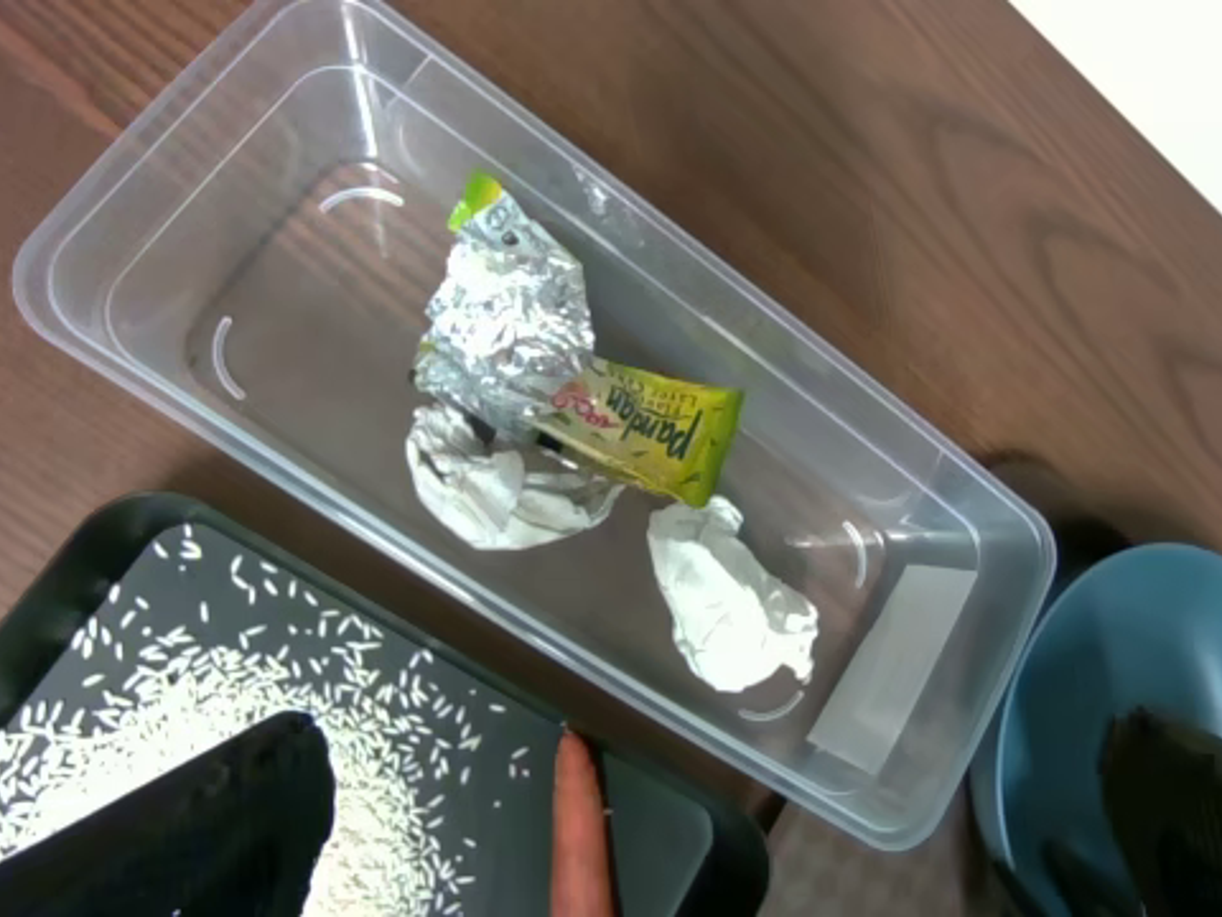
Based on this photo, what's the distance between the blue plate near <1167, 638> and the yellow-green wrapper near <650, 424>?
around 30.6 centimetres

What's the minimum gripper opening that fits around the yellow-green wrapper near <650, 424>?
around 6.9 centimetres

